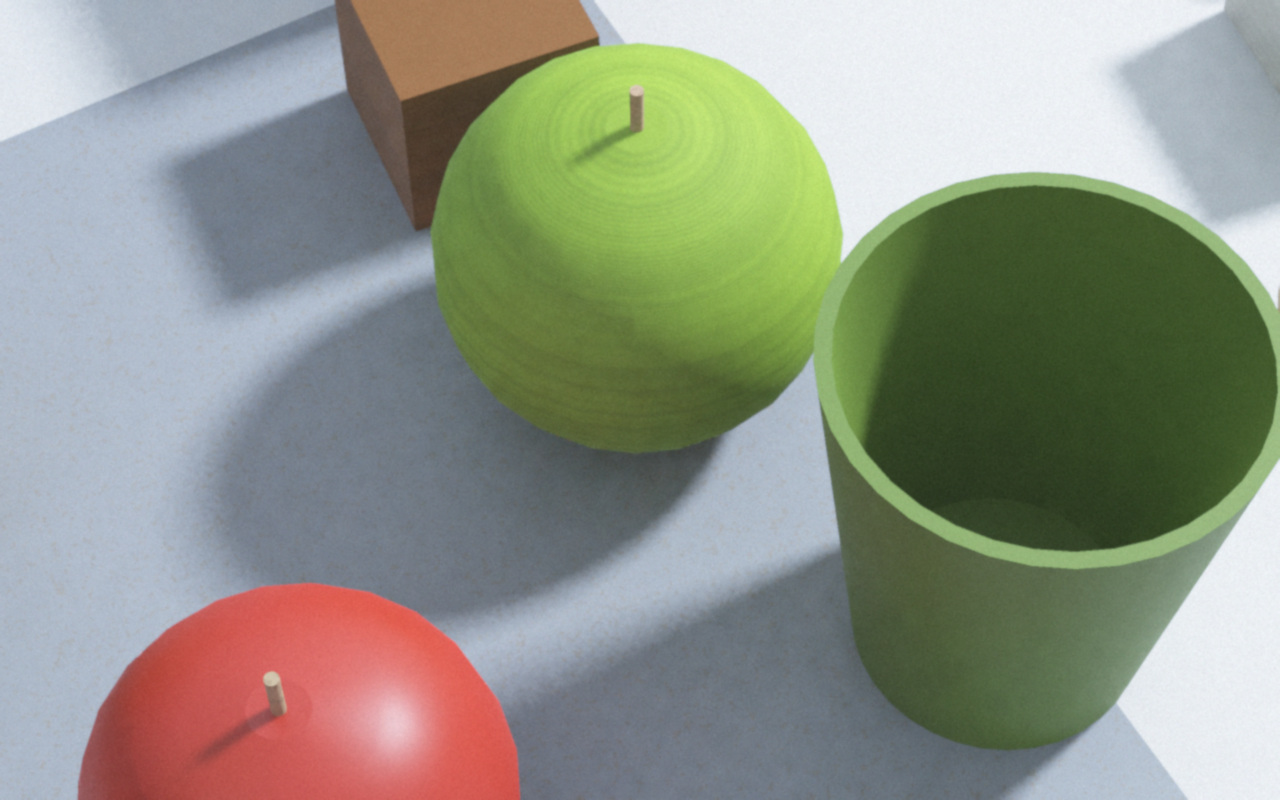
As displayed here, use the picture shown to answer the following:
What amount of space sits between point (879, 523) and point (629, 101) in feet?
0.327

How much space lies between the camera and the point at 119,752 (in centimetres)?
43.3

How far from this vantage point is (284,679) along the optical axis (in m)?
0.430

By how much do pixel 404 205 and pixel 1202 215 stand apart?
0.166m

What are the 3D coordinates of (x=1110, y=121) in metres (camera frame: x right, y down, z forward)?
(0.101, -0.060, 0.581)

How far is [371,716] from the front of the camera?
42.8 centimetres

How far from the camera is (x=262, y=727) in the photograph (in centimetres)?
42.5

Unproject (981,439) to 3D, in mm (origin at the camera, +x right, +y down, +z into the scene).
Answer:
(64, 7, 510)

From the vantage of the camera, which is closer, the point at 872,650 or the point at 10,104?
the point at 872,650

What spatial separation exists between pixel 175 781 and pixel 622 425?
0.377 ft

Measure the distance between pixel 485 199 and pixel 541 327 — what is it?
0.026 meters

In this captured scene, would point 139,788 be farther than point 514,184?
No

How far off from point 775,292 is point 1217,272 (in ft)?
0.262

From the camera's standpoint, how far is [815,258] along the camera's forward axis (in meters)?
0.496

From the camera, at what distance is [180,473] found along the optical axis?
53.1 centimetres

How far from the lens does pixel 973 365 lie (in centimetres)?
49.4

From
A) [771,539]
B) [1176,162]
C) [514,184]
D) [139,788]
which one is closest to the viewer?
[139,788]

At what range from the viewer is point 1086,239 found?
46.9 centimetres

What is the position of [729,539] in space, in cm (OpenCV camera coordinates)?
(1.7, 2.7, 52.3)

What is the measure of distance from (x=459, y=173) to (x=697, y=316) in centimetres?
5.4

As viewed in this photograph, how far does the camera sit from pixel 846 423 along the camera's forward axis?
435mm

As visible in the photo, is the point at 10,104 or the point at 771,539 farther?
the point at 10,104

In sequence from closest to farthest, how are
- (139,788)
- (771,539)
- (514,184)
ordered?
(139,788)
(514,184)
(771,539)
